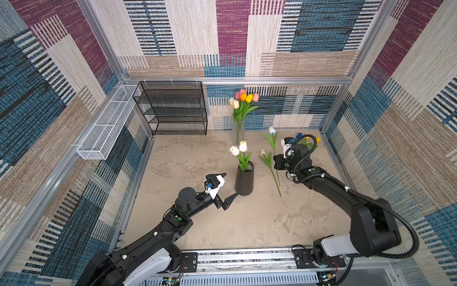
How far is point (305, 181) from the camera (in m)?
0.652
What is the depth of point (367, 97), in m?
0.881
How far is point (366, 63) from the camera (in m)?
0.889
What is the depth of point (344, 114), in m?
1.073
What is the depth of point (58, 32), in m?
0.606
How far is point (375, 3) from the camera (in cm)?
74.8
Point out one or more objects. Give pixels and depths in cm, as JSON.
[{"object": "tulip bunch yellow orange pink", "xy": [245, 107], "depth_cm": 99.0}, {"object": "dark cylindrical vase", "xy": [244, 180], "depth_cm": 88.4}, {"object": "clear glass vase", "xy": [239, 126], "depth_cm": 106.7}, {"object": "aluminium base rail", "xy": [265, 266], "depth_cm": 73.8}, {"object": "black wire shelf rack", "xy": [169, 108], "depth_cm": 112.4}, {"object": "aluminium frame crossbar", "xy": [196, 80], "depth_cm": 93.9}]
